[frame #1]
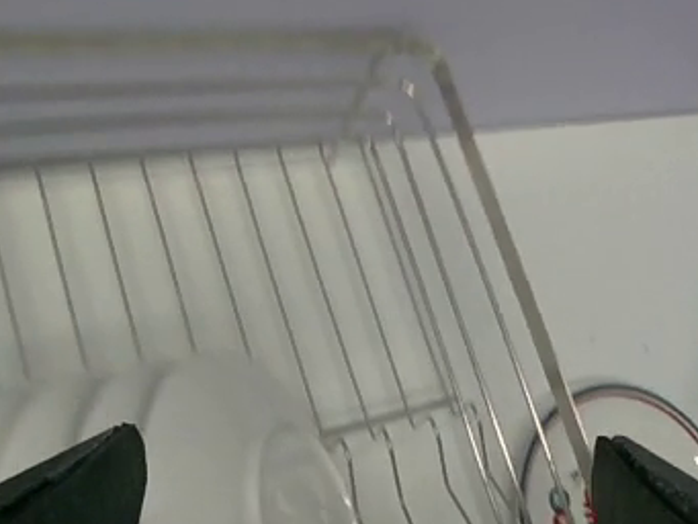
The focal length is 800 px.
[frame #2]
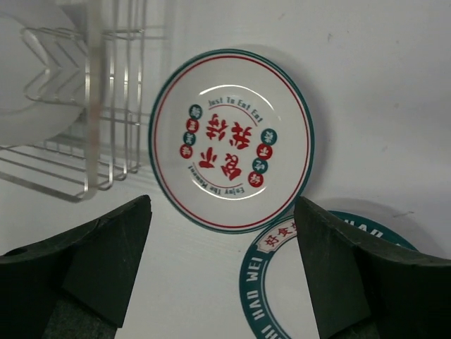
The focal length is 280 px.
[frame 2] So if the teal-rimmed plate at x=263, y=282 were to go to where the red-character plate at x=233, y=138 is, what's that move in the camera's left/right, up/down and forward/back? 34mm to the left, 167mm up, 3mm back
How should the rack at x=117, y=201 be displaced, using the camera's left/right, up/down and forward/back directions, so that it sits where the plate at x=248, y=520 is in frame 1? 111mm to the right, 158mm down, 168mm back
